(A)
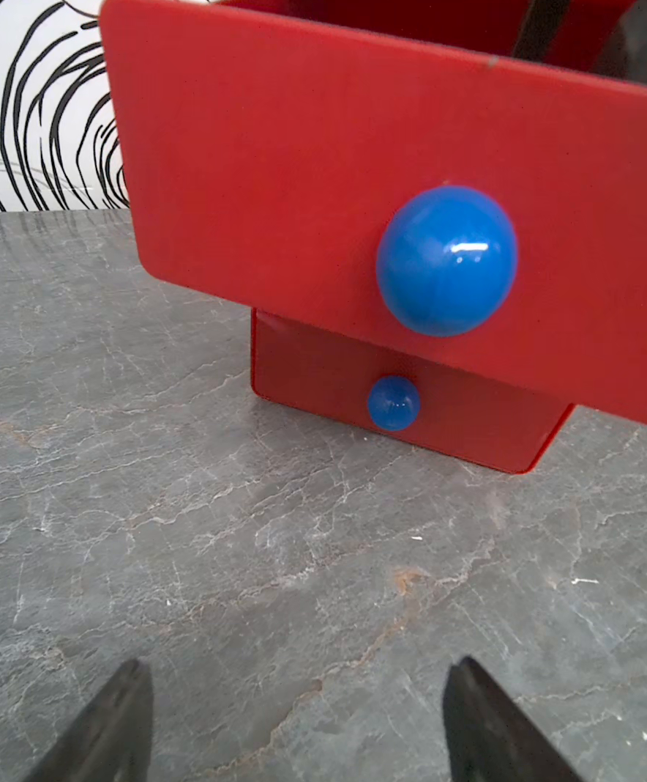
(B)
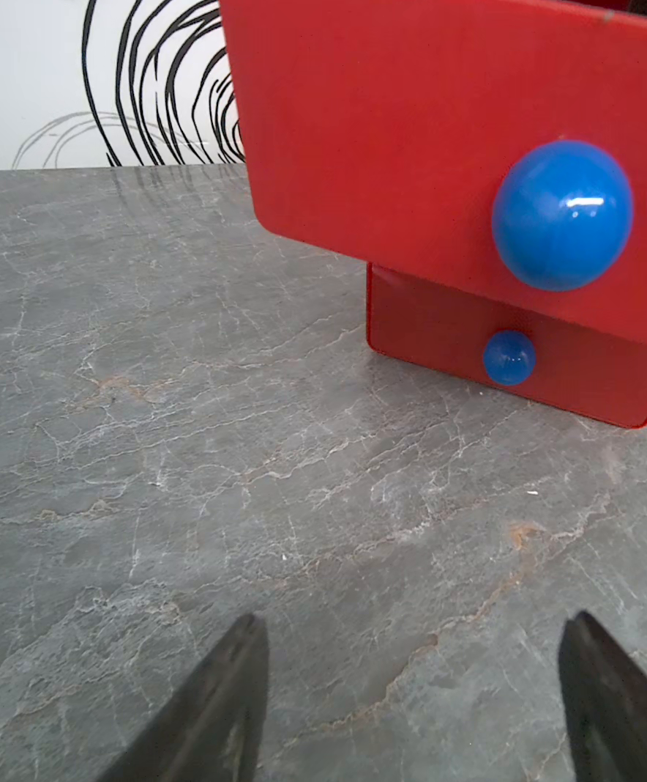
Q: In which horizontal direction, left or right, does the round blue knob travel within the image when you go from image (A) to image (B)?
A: Right
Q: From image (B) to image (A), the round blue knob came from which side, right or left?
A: Right
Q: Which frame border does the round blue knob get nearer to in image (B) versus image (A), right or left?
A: Right
